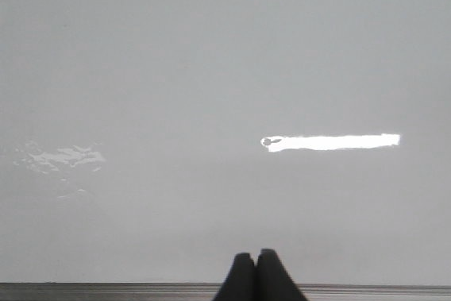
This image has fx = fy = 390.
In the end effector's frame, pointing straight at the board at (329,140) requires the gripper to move down.
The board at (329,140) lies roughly 240 mm from the fingertips.
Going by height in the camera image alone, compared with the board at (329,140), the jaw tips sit lower.
